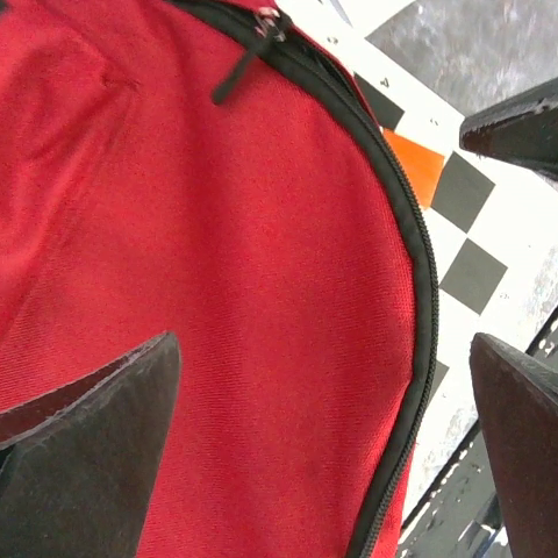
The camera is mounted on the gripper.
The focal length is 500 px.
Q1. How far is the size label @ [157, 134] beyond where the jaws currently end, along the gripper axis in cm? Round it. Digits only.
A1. Not visible

